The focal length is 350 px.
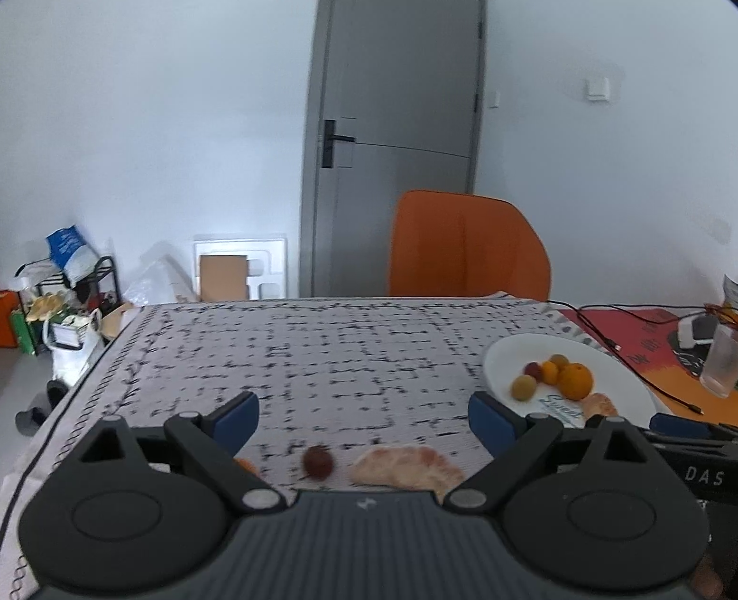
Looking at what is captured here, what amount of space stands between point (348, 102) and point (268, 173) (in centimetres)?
50.2

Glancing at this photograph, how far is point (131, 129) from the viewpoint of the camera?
1.280m

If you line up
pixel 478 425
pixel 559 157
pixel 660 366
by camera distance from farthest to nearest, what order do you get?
pixel 559 157
pixel 660 366
pixel 478 425

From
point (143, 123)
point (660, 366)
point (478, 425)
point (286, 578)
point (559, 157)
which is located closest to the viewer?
point (286, 578)

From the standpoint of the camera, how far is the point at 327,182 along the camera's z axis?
160.0cm

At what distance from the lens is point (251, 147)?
1.472m

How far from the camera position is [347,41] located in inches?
52.79

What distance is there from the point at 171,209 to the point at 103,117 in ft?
2.162

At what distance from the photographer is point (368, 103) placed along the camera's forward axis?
1492mm

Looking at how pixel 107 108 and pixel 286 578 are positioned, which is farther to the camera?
pixel 107 108

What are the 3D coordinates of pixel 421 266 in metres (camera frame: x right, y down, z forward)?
(0.118, -0.075, 0.782)

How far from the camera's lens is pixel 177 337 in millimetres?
396

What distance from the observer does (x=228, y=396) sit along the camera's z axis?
1.000 ft

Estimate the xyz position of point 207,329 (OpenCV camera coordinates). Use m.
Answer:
(-0.209, 0.037, 0.422)

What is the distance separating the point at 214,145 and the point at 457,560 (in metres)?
1.745

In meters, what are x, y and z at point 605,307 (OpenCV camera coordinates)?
(0.513, 0.013, 0.641)

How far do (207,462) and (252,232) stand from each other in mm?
1683

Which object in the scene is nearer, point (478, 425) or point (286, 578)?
point (286, 578)

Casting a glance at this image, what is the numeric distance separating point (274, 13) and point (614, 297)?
72.57 inches

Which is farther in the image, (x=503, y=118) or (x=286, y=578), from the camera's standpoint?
(x=503, y=118)

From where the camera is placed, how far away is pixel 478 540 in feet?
0.151

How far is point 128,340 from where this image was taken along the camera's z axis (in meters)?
0.373

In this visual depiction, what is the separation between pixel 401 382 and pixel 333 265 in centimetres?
144.8
